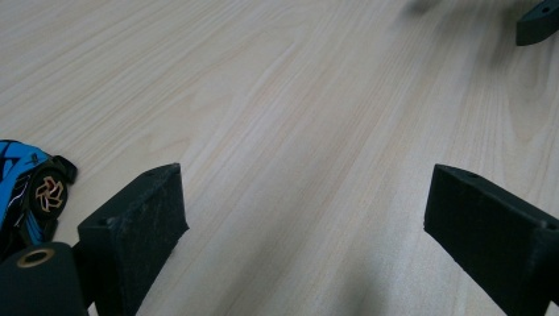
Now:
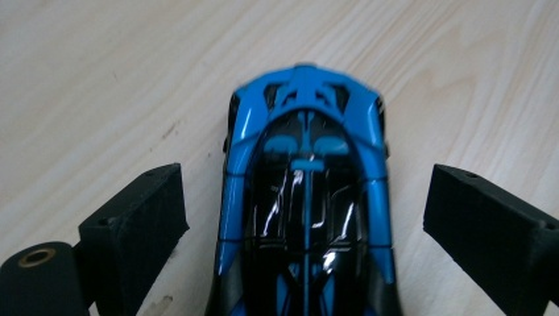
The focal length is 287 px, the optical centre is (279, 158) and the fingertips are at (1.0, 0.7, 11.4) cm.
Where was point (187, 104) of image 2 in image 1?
out of view
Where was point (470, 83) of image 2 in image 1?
[185, 143]
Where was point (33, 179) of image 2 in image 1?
out of view
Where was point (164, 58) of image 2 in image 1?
out of view
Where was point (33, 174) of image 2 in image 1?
out of view
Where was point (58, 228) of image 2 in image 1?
out of view
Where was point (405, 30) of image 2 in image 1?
[144, 100]
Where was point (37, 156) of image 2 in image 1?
out of view
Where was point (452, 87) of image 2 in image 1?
[167, 149]
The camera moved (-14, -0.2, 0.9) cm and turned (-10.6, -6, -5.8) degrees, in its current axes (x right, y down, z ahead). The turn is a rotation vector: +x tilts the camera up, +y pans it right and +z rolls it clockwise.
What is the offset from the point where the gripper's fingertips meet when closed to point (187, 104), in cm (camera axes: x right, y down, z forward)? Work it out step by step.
Same point in image 1: out of view, so can't triangulate
Depth by eye ≈ 16.1 cm
Right of the camera = (x − centre x) × depth / focal length = (187 − 279) × 16.1 / 287 = -5.2 cm
Down from the camera = (y − centre y) × depth / focal length = (104 − 158) × 16.1 / 287 = -3.0 cm
From the fingertips = (right, down, depth) − fingertips = (-5.2, -3.0, 16.1) − (1.0, 0.7, 11.4) = (-6.2, -3.7, 4.7) cm
Between the fingers? no
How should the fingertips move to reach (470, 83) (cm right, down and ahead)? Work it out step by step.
Same point in image 1: (185, 143)
Lens distortion: small
With the camera's turn undone = (185, 143) rotated by (10.6, 6, 5.8) degrees = (220, 82)
Parallax in x = 220 − 470 = -250 px
Pixels from centre = 220 − 279 = -59 px
Depth = (focal length × move right − pixels from centre × move ahead) / parallax = (287 × (-14) − (-59) × 0.9) / (-250) = (-4018 − (-53.1)) / (-250) = -3964.9 / (-250) = 15.9 cm
Right of the camera = (x − centre x) × depth / focal length = (470 − 279) × 15.9 / 287 = 10.6 cm
Down from the camera = (y − centre y) × depth / focal length = (83 − 158) × 15.9 / 287 = -4.2 cm
From the fingertips = (right, down, depth) − fingertips = (10.6, -4.2, 15.9) − (1.0, 0.7, 11.4) = (9.6, -4.9, 4.5) cm
Between the fingers? no
